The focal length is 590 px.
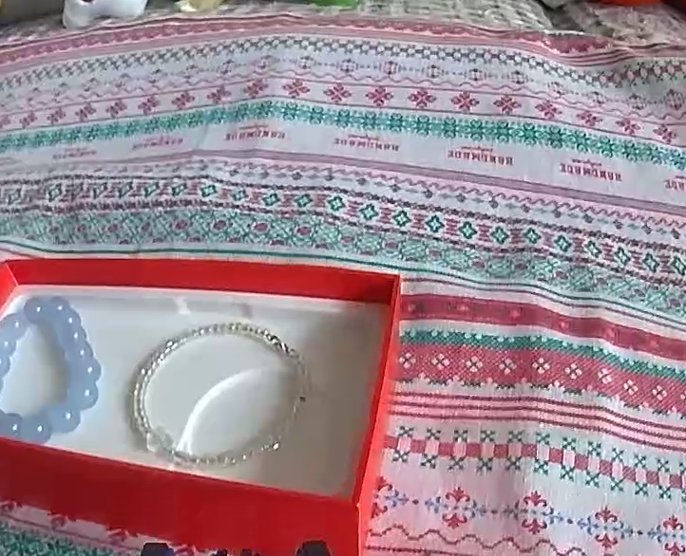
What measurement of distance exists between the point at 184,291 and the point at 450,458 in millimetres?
123

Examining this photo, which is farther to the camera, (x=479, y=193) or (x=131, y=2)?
(x=131, y=2)

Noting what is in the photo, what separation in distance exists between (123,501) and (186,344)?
0.065 m

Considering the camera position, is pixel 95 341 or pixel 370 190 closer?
pixel 95 341

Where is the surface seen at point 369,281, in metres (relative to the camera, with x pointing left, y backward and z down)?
(-0.009, -0.211, 0.001)

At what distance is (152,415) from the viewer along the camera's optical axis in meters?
0.194

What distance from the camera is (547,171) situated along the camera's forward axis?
0.343 metres

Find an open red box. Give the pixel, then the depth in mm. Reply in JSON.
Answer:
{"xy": [139, 492], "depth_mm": 164}

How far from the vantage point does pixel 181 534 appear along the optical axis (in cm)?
18.2

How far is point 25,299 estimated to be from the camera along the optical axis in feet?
0.773

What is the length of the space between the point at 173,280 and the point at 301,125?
7.12 inches

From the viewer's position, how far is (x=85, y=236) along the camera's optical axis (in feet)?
1.020

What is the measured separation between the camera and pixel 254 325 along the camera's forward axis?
0.218 metres

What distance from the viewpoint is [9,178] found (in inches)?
14.13

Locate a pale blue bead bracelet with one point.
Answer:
(39, 369)

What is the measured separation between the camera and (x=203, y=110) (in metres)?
0.396

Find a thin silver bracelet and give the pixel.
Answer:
(221, 395)

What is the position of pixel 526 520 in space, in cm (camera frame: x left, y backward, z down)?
(-6.8, -18.8, 8.1)

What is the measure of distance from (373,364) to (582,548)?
3.93 inches

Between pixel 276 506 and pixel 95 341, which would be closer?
pixel 276 506
